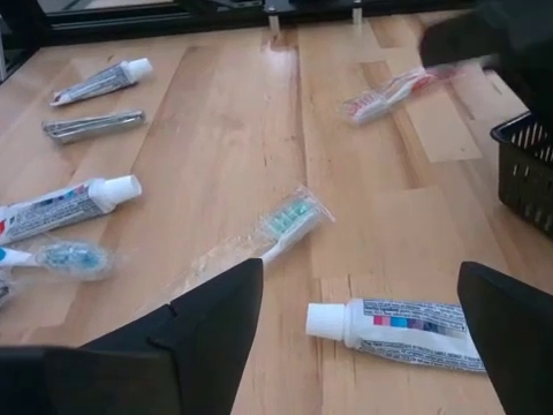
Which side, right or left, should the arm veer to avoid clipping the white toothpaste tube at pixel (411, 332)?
left
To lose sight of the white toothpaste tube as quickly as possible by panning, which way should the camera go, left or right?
left
